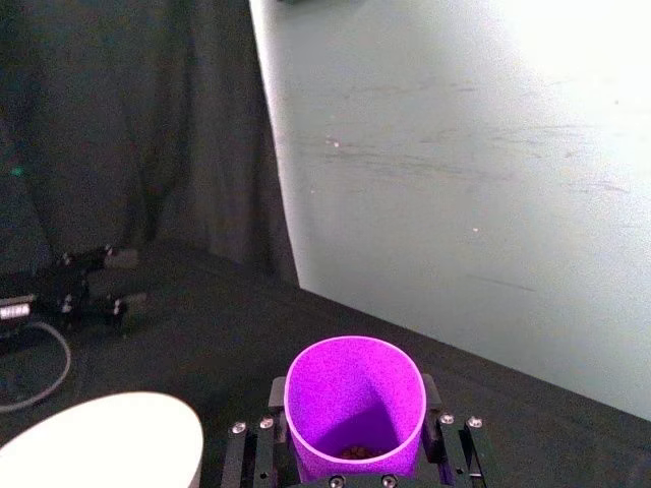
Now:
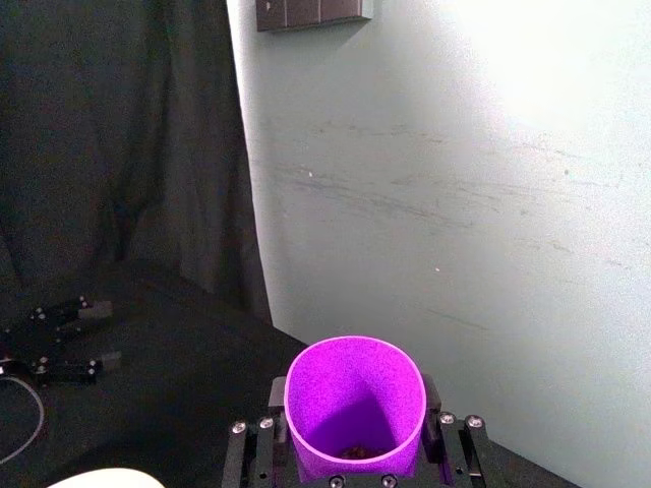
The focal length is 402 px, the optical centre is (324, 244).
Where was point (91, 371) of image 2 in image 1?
[115, 311]
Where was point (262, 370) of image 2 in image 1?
[293, 326]
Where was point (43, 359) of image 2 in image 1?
[68, 297]
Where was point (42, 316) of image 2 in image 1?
[67, 261]
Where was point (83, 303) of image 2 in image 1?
[109, 251]
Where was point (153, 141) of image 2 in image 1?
[178, 120]
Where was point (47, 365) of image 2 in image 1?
[72, 303]
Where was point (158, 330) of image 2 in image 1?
[186, 296]
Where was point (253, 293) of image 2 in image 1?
[283, 271]
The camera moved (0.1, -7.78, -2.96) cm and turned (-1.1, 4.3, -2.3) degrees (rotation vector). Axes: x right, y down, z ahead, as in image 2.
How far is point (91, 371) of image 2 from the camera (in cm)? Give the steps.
Same point in image 1: (115, 311)
Lens distortion: small
Corrected for the turn = (115, 311) rotated by (1.1, -4.3, 2.3) degrees = (73, 296)
Parallax in y = 296 − 371 = -75 px
Pixels from centre = 296 − 244 = 52 px
Depth = (focal length × move down − pixels from centre × move ahead) ÷ parallax = (402 × (-7.78) − 52 × (-2.96)) ÷ (-75) = (-3127.56 − (-153.92)) ÷ (-75) = -2973.64 ÷ (-75) = 39.6 cm
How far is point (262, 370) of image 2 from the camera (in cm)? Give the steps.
Same point in image 1: (293, 326)
Lens distortion: small
Corrected for the turn = (293, 326) rotated by (1.1, -4.3, 2.3) degrees = (259, 317)
Parallax in y = 317 − 370 = -53 px
Pixels from centre = 317 − 244 = 73 px
Depth = (focal length × move down − pixels from centre × move ahead) ÷ parallax = (402 × (-7.78) − 73 × (-2.96)) ÷ (-53) = (-3127.56 − (-216.08)) ÷ (-53) = -2911.48 ÷ (-53) = 54.9 cm
